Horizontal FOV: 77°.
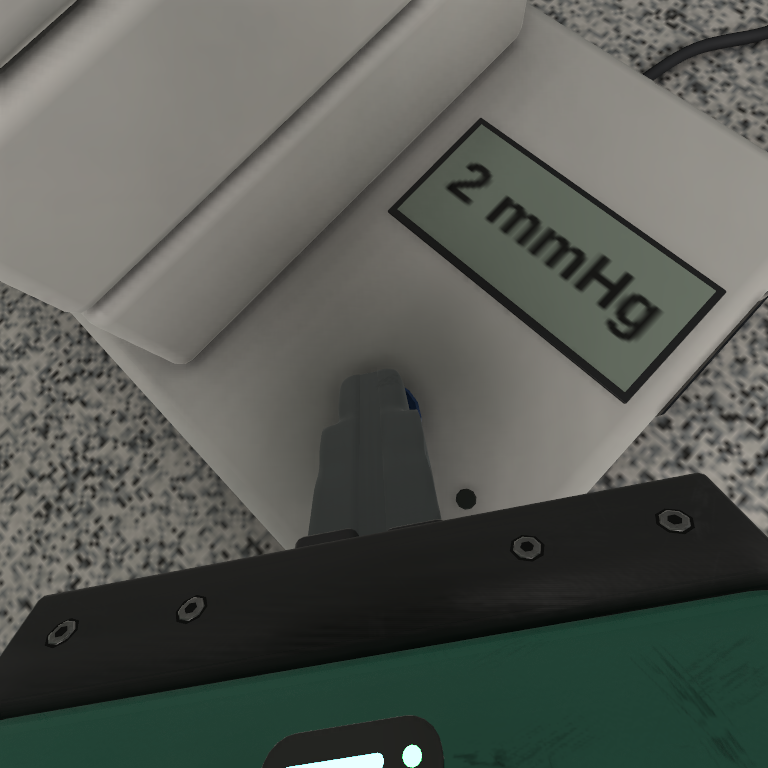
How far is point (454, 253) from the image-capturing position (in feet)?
0.610

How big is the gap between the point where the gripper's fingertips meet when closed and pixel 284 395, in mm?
39

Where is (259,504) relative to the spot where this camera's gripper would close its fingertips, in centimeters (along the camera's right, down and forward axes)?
(-4.3, 4.0, 1.2)

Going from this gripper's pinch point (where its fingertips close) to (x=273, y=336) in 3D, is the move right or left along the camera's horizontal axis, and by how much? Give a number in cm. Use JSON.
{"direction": "left", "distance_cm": 4.0}

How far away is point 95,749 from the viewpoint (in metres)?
0.056

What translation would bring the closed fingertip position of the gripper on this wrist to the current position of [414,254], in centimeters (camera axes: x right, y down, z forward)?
(1.5, -5.5, 2.5)

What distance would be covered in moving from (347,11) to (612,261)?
0.120 m

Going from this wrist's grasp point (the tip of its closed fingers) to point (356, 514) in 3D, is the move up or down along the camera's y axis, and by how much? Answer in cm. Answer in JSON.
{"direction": "down", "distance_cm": 2.3}

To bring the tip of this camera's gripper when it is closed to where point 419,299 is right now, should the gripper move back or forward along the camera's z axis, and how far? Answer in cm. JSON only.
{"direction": "forward", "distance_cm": 2.1}

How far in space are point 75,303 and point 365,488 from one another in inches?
3.60

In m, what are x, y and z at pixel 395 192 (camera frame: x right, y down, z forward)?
(0.005, -0.078, 0.196)

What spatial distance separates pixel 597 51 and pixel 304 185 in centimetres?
14.1

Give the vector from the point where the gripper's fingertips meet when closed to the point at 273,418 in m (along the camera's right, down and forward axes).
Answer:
(-0.039, 0.009, 0.017)

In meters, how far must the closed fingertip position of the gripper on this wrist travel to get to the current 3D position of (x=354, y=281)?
0.052

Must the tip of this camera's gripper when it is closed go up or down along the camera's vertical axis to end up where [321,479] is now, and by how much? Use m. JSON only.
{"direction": "down", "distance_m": 0.018}

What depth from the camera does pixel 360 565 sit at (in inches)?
2.86

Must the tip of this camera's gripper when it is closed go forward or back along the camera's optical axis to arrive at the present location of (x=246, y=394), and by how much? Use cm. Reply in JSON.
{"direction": "forward", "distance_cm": 2.0}

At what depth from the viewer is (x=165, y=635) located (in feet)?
0.226

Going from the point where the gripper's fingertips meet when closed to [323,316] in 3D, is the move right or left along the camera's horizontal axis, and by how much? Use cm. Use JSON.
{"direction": "left", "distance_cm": 2.1}

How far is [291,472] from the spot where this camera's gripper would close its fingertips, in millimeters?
43
